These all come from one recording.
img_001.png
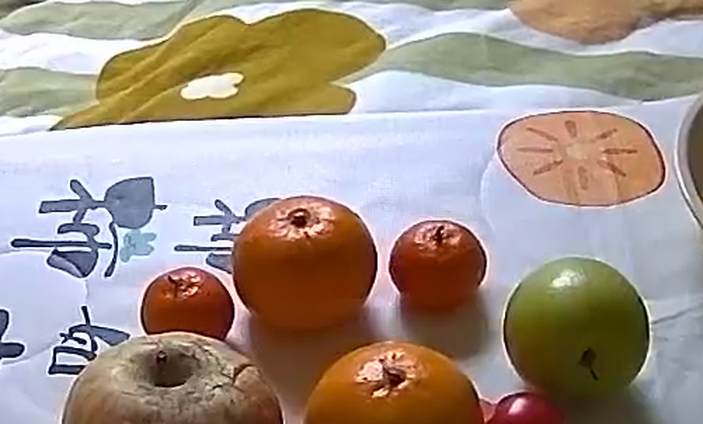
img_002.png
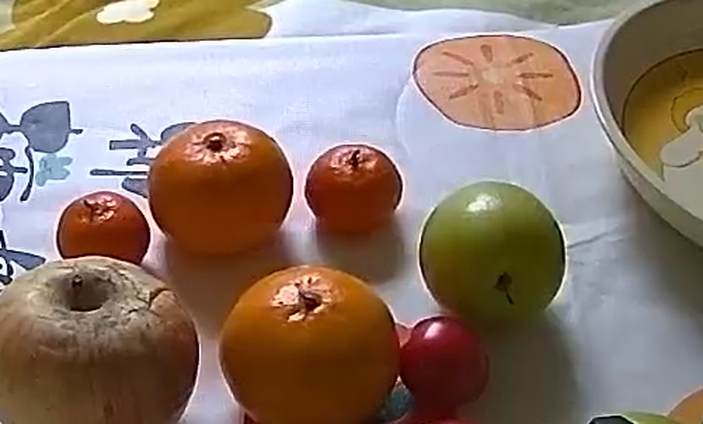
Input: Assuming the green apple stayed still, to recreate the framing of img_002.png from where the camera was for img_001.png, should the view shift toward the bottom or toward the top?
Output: Toward the bottom.
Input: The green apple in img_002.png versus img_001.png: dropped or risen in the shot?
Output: Risen.
